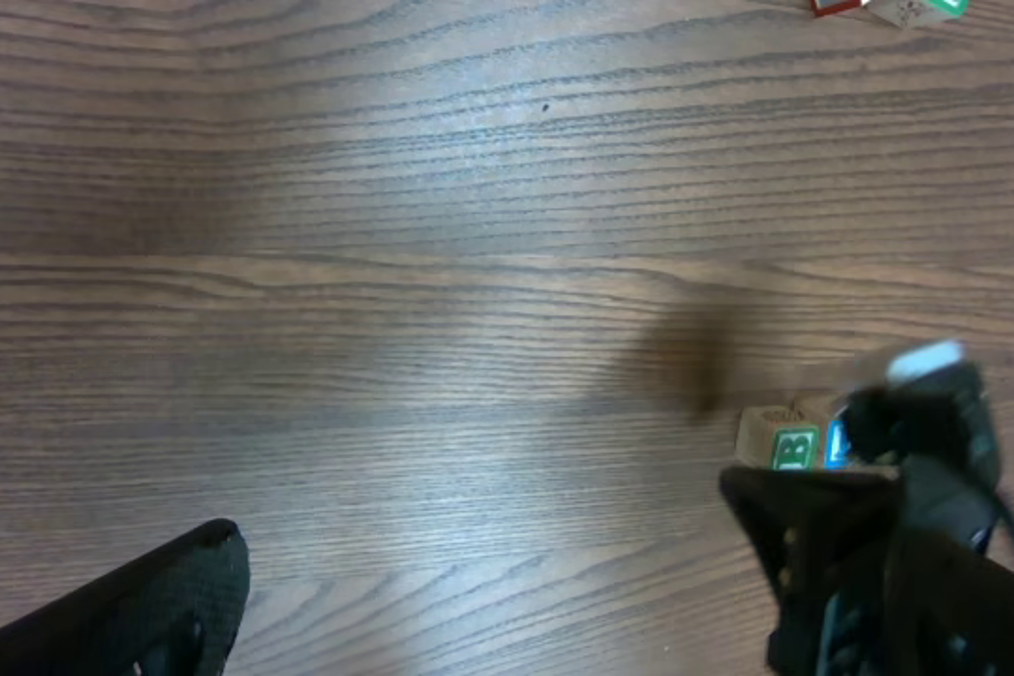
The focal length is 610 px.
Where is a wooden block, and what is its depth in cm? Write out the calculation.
Pixel: (776, 434)
Endpoints: (738, 438), (819, 438)
Size in the image = 819 - 738 = 81 px
True size ~ 4.4 cm
Distance from the camera = focal length * true size / size in the image = 610 * 4.4 / 81 = 33.1 cm
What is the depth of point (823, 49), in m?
0.297
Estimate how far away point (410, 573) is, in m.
0.312
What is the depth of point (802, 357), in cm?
34.8
